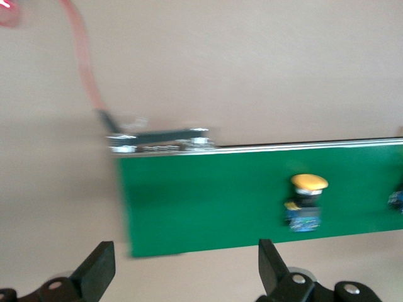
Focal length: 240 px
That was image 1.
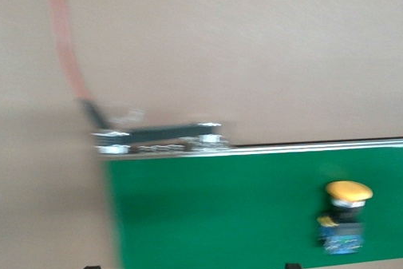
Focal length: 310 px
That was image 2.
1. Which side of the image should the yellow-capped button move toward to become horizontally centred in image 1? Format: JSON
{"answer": "left"}
